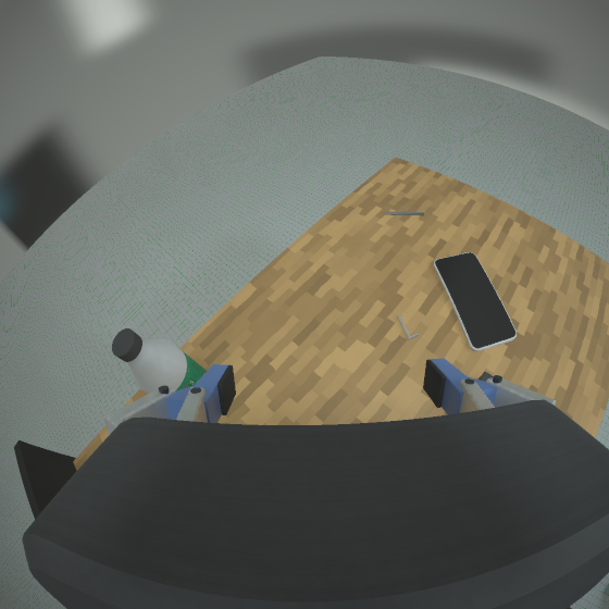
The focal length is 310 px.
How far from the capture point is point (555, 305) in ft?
1.19

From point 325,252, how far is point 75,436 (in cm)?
189.2

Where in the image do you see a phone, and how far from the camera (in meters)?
[474, 301], 0.389 meters

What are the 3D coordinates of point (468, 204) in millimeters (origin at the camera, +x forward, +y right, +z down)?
(502, 309, -188)

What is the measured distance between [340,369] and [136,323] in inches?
68.83

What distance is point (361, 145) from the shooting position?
231.5 centimetres

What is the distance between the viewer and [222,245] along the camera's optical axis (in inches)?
76.57

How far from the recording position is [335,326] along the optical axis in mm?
425

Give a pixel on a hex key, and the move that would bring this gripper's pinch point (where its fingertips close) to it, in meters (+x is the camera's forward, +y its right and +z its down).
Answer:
(406, 330), offset (0.244, 0.123, -0.003)

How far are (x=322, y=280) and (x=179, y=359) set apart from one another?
9.94 inches

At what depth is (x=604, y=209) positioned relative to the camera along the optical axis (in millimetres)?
1483

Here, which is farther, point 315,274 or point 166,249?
point 166,249

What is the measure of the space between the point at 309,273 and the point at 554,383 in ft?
1.32

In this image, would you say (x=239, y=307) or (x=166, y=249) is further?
(x=166, y=249)

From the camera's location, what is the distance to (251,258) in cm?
182.0

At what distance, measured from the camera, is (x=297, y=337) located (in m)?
0.43

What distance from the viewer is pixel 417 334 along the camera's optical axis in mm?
388

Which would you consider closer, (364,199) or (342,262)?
(342,262)

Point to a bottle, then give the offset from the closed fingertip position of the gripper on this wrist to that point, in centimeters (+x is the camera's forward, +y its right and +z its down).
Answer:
(156, 362), offset (12.5, -16.0, 2.0)

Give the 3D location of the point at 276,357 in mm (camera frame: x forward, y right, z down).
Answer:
(417, -38, 73)
